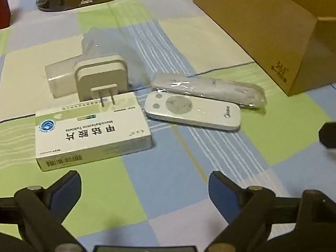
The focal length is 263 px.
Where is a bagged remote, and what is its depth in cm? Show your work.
Location: (208, 89)
Endpoints: (151, 82), (266, 98)
Size in pixels = √((266 − 151)² + (98 − 82)²) = 116 px
Physical size ≈ 14.9 cm
Distance from the camera = focal length × physical size ÷ size in pixels = 263 × 14.9 ÷ 116 = 33.8 cm
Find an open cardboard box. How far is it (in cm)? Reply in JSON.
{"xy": [278, 17], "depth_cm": 31.3}
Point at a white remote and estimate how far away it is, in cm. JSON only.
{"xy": [192, 111], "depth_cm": 29.9}
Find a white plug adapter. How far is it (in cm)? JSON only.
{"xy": [100, 77], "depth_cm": 28.6}
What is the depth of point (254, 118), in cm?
31.0
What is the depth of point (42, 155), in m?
0.24
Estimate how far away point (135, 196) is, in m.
0.24
